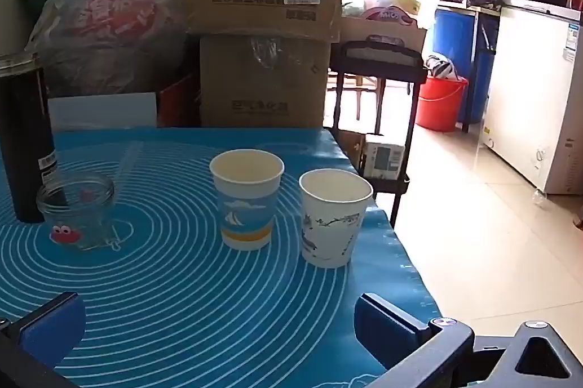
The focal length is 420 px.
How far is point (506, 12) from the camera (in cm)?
163.9
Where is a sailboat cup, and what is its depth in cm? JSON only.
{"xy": [247, 198], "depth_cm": 38.2}
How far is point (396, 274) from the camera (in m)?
0.381
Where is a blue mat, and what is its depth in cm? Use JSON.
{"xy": [170, 311], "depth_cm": 34.3}
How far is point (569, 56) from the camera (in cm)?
122.3
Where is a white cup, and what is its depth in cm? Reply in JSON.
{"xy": [334, 218], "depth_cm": 36.1}
